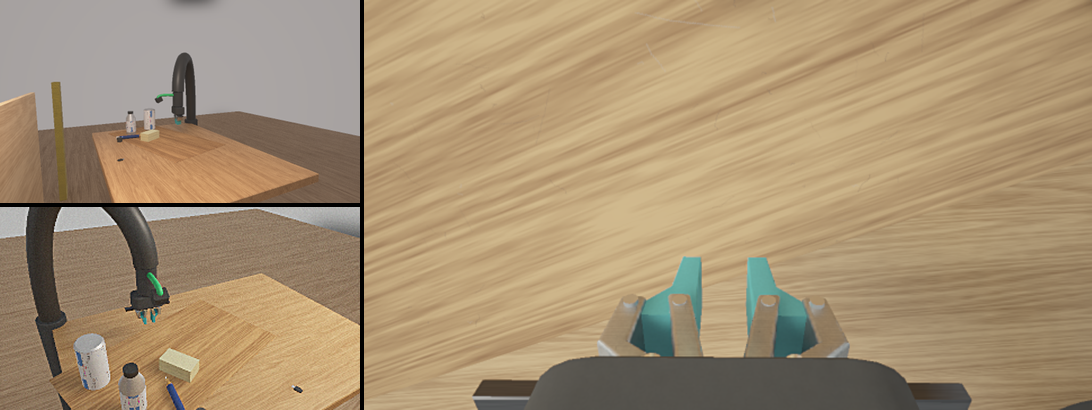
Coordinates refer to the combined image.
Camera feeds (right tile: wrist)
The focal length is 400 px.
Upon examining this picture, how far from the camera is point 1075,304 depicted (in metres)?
0.236

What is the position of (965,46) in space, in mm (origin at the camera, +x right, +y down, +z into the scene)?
(101, -67, 169)

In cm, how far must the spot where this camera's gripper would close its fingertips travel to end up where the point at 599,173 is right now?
8.6

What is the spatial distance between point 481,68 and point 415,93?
0.034 metres

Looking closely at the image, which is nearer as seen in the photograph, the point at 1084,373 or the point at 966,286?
the point at 966,286

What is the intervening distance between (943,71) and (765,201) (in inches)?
3.88

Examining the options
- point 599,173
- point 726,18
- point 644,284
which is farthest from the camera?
point 644,284

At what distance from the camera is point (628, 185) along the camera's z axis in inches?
7.80

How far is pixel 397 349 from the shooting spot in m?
0.248

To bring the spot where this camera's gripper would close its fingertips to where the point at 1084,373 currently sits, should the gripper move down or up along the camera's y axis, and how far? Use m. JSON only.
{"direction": "down", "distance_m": 0.081}

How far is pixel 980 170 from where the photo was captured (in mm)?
196

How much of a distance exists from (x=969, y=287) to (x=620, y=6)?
0.766 ft

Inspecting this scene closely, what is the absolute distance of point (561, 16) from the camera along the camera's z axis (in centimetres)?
16.3

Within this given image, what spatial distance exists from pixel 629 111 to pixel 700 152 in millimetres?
38

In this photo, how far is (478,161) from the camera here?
192 millimetres

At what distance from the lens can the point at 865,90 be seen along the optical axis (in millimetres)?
177

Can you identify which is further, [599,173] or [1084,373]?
[1084,373]

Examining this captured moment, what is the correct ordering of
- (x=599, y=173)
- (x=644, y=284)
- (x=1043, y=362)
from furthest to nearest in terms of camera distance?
(x=1043, y=362)
(x=644, y=284)
(x=599, y=173)

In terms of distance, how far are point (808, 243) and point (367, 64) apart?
21.8 cm

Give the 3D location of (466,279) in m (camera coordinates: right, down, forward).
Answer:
(-0.147, 0.042, 0.224)

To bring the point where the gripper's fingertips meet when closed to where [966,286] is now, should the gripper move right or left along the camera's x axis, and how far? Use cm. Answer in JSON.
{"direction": "right", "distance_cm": 13.9}

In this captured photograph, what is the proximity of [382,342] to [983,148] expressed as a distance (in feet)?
1.169

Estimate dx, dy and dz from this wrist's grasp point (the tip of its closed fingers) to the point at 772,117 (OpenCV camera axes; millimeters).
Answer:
(21, -70, 29)

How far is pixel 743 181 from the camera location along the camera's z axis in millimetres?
197

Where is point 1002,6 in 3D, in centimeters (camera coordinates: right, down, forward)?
(11.2, -8.1, 16.2)

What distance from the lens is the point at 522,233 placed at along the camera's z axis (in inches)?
8.27

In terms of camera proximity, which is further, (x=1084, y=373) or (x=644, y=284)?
(x=1084, y=373)
